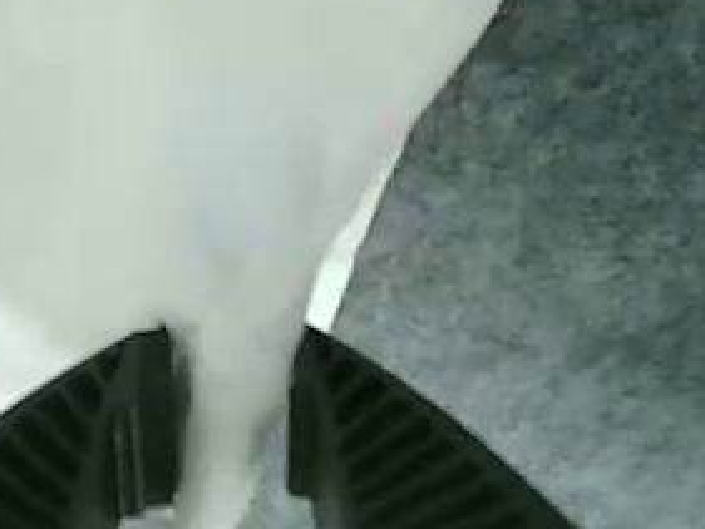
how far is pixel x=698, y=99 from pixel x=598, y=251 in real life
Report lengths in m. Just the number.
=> 0.028
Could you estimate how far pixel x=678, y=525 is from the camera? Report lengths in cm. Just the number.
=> 22.5
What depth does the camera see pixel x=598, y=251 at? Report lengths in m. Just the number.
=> 0.183
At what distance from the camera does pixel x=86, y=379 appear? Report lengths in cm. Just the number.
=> 12.0
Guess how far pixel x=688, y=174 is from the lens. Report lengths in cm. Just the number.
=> 18.0
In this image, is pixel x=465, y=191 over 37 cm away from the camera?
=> no
